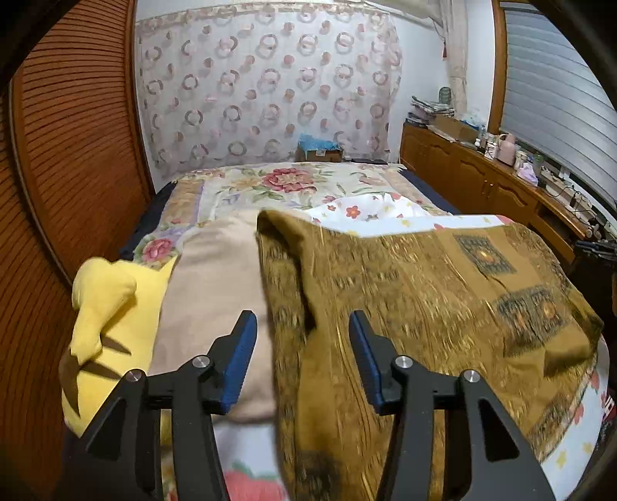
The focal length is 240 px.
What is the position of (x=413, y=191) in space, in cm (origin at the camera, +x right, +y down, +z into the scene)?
(56.6, -34.4, 108.9)

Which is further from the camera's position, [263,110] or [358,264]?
[263,110]

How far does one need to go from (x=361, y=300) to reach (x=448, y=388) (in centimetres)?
14.7

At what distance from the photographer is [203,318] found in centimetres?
18.1

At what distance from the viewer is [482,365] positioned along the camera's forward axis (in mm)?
156

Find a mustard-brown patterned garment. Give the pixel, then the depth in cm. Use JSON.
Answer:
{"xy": [417, 293], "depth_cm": 21.7}

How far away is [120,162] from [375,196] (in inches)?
39.89

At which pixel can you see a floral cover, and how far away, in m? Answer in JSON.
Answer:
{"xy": [293, 181], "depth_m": 1.097}

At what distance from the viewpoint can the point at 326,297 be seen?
20.3 centimetres

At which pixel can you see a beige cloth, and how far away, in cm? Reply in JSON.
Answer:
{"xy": [216, 285], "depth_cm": 20.5}

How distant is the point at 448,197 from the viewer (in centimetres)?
152.0

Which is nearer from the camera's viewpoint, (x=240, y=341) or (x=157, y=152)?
(x=240, y=341)

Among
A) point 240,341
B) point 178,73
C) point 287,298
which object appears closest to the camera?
point 240,341

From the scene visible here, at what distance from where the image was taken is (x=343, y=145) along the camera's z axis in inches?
73.49

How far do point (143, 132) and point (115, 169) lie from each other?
120.2cm

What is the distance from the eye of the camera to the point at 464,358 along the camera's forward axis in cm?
16.5

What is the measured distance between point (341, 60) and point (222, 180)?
1420 mm

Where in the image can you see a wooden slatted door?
[69, 154]

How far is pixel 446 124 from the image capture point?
1.35 m

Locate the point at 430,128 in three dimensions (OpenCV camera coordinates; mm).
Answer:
(1049, -1069, 1524)

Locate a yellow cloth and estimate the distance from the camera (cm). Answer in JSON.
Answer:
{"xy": [112, 308], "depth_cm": 28.5}

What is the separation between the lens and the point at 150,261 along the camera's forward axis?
55.1cm
